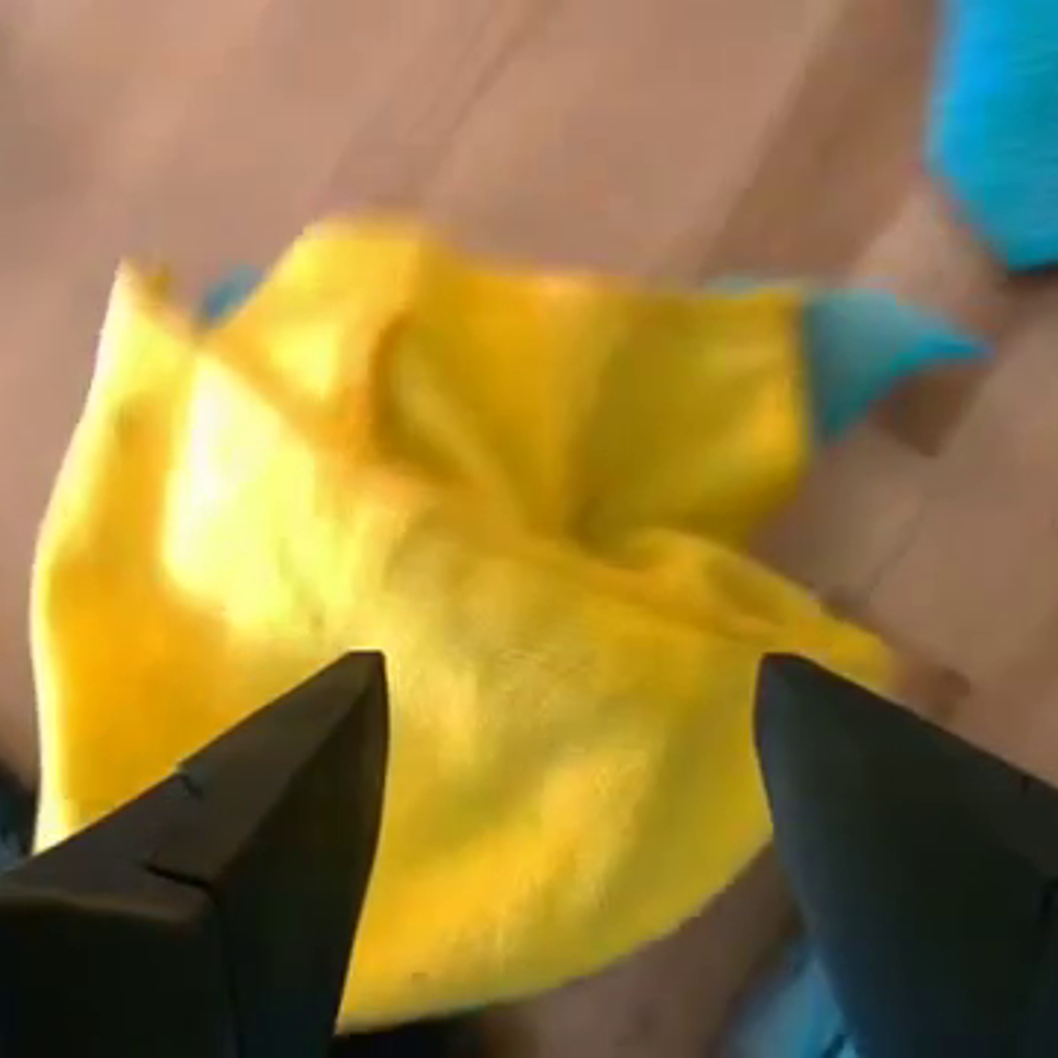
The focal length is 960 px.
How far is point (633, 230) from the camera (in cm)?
25.5
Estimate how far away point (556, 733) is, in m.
0.180
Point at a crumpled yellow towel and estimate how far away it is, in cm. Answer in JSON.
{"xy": [430, 589], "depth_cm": 17.5}
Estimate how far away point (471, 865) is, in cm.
18.8
